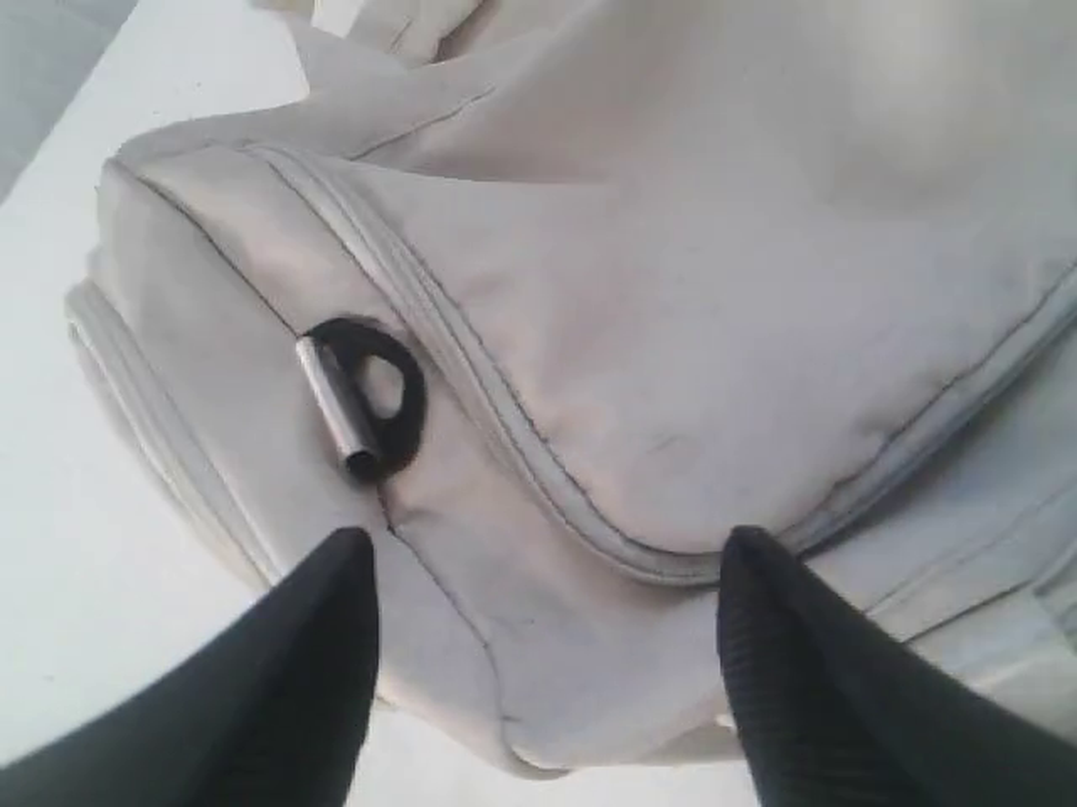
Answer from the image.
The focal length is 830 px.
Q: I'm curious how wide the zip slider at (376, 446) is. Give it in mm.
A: 23 mm.
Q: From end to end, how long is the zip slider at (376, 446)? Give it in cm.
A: 3.6 cm.
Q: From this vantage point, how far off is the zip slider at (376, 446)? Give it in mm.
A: 177 mm.
